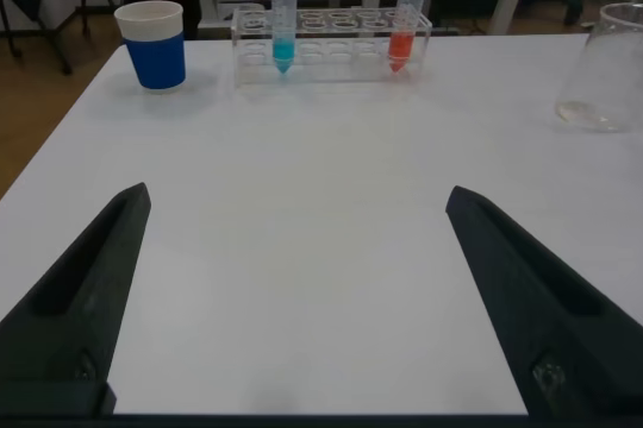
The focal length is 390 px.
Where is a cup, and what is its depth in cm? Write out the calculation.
Location: (149, 19)
Opposite edges: (128, 48), (182, 45)
Size in pixels = √((182 − 128)² + (48 − 45)²) = 54 px
True size ≈ 6.2 cm
Depth = focal length × true size ÷ size in pixels = 390 × 6.2 ÷ 54 = 44.8 cm
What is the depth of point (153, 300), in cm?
26.4
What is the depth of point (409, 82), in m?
0.496
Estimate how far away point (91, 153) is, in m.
0.391
